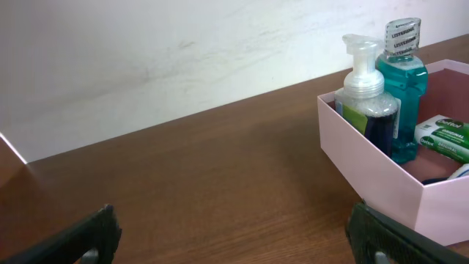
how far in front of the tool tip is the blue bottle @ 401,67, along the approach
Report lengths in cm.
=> approx. 19.1 cm
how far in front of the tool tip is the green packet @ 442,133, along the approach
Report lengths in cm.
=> approx. 20.1 cm
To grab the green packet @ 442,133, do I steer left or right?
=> right
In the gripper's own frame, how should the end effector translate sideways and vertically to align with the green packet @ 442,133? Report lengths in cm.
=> 26.6 cm to the right, 6.1 cm down
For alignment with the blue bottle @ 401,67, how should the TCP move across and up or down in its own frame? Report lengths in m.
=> 0.181 m to the right, 0.023 m up
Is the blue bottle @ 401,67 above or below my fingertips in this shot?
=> above
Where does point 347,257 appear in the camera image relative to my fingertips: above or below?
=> below
